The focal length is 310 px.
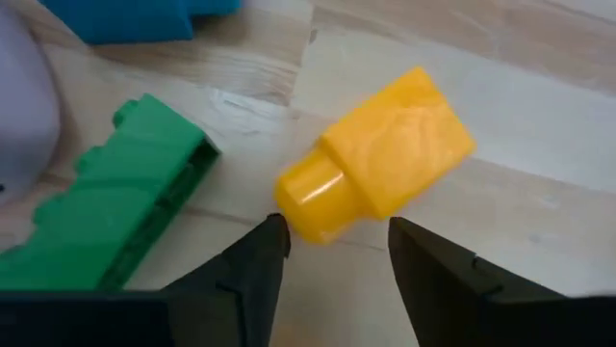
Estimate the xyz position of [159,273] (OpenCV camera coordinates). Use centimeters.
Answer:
(-5.2, 3.4, 10.9)

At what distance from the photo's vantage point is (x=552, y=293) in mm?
59

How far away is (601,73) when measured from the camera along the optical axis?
14.4cm

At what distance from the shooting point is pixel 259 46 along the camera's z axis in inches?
4.81

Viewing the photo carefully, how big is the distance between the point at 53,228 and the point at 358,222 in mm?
94

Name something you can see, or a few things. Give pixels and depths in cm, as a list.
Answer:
- green brick (106, 212): 7.9 cm
- yellow brick (375, 169): 9.1 cm

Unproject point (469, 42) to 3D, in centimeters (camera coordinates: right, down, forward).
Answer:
(7.0, -5.7, 13.6)

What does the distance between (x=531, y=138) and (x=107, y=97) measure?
17.2 cm

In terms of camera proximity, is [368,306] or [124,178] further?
[368,306]

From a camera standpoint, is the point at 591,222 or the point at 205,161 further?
the point at 591,222

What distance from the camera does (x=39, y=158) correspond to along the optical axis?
0.099 meters

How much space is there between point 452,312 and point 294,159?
0.073 metres

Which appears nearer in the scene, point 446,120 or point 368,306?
point 446,120

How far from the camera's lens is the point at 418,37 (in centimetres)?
13.2

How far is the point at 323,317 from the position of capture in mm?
116

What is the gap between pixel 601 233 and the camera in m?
0.136

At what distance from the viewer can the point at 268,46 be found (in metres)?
0.123

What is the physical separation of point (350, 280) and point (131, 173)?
8.3cm
